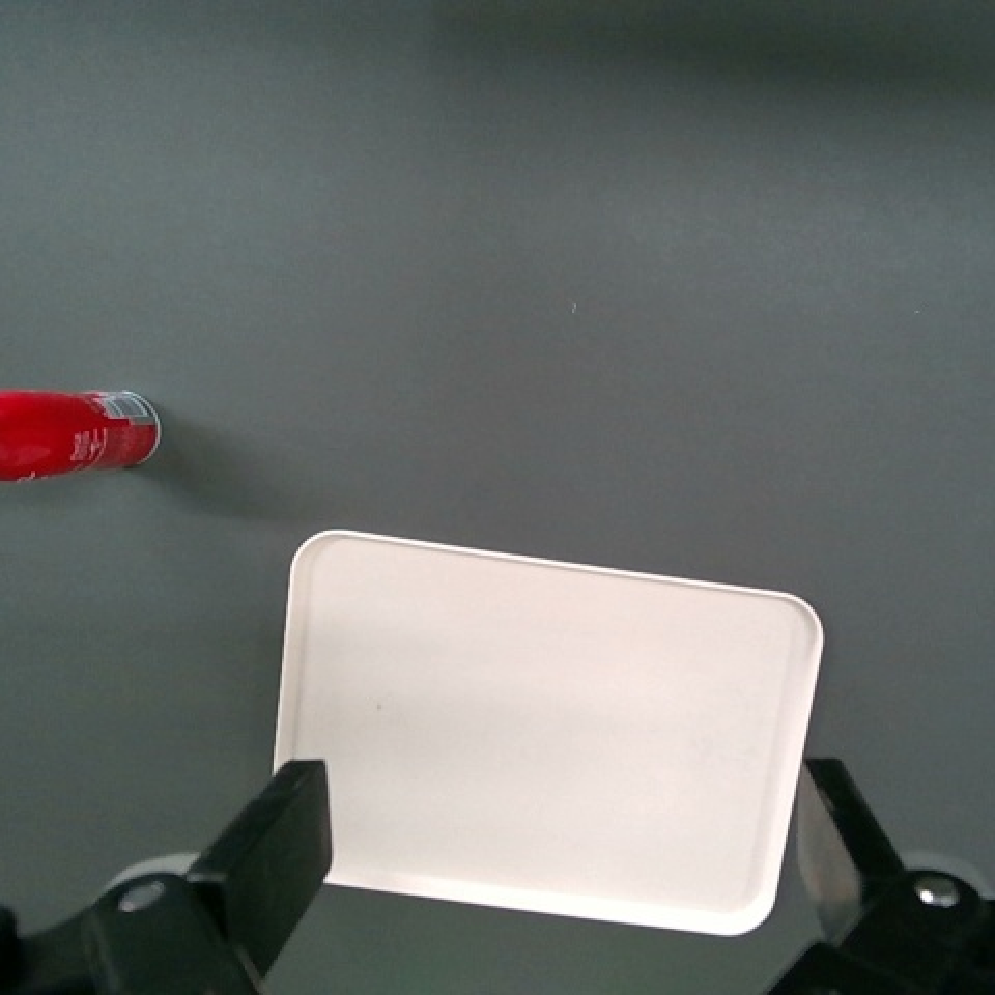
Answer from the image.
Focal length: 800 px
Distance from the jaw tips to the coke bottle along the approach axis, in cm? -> 20.5 centimeters
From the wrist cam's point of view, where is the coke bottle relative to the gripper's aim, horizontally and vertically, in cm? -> left: 26.0 centimeters; up: 5.6 centimeters
